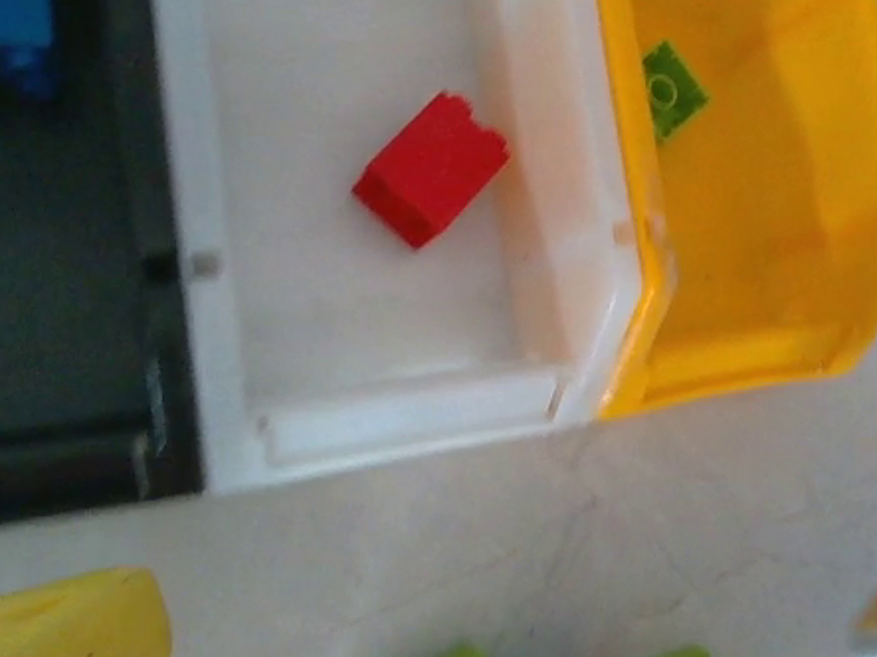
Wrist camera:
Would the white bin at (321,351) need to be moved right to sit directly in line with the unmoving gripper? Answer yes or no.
Yes
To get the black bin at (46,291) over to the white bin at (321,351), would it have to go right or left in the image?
right
